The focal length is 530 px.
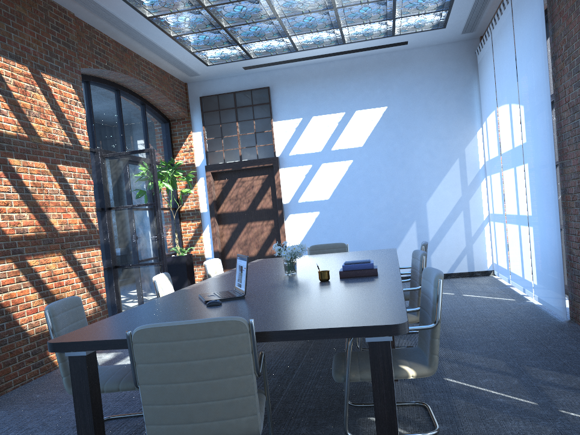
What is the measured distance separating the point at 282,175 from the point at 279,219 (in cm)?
80

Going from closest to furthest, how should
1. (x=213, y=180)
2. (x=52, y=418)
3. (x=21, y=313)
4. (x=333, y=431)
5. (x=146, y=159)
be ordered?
(x=333, y=431), (x=52, y=418), (x=21, y=313), (x=146, y=159), (x=213, y=180)

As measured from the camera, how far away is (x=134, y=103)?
8.88 metres

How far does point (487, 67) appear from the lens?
8251 mm

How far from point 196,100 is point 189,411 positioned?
843cm

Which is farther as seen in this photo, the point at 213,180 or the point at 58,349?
the point at 213,180

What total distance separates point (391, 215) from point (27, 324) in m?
6.24

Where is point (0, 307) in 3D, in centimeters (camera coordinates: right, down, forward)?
(-260, 81, 472)

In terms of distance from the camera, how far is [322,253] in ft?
23.5

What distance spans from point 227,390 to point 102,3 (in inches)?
216

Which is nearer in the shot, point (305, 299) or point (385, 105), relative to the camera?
point (305, 299)

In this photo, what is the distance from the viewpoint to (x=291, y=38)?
26.9ft

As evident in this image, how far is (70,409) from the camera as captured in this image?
13.3 feet

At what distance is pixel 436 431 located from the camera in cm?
301

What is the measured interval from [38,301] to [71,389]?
2.31m

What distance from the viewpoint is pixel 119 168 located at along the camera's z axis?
24.7ft

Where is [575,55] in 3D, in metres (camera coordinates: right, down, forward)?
(2.51, -1.42, 4.80)

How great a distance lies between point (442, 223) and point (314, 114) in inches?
117

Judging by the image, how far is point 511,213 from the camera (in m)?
7.40

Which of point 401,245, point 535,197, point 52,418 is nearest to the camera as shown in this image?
point 52,418

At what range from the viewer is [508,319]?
573 cm

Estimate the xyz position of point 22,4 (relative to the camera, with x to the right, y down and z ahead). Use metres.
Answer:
(-2.74, -2.18, 5.53)

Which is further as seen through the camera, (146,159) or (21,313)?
(146,159)
